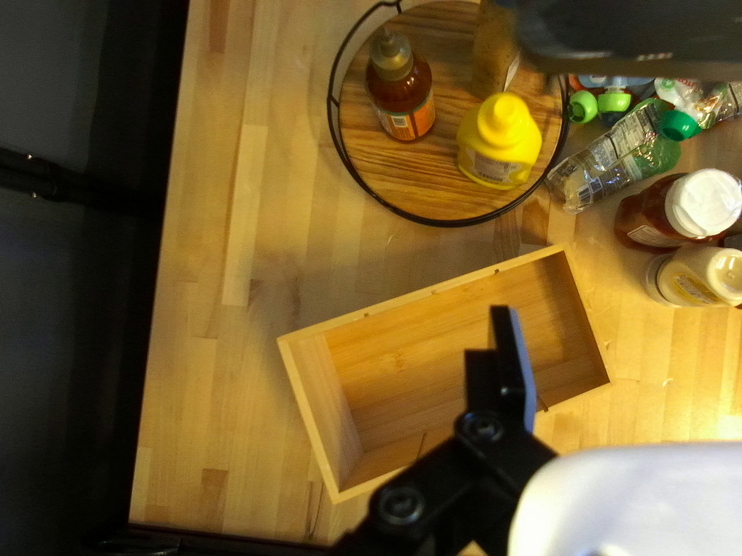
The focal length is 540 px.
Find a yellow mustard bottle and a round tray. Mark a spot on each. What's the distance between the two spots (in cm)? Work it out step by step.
Yellow mustard bottle: at (500, 139), depth ≈ 41.4 cm
Round tray: at (407, 172), depth ≈ 55.2 cm
Difference in the image plane ≈ 8.2 cm
Depth difference = 55.2 - 41.4 = 13.8 cm
Total distance = √(difference in the image plane² + depth difference²) = √(8.2² + 13.8²) = 16.1 cm
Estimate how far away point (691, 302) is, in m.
0.497
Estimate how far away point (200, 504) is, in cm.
57.5
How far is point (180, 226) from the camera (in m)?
0.581
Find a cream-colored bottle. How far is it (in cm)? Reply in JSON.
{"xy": [703, 277], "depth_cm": 44.0}
